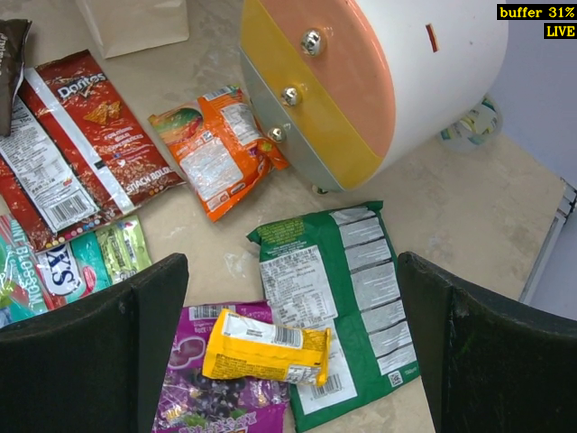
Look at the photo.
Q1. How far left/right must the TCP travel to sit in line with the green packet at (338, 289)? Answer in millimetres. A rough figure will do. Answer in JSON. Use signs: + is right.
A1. {"right_mm": 55}

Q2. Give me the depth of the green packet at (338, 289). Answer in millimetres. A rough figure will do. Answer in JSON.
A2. {"answer_mm": 433}

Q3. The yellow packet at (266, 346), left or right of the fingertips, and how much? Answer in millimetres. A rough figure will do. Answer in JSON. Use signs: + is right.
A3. {"right_mm": -27}

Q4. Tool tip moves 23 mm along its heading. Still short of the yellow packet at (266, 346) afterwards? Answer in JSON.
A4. {"answer": true}

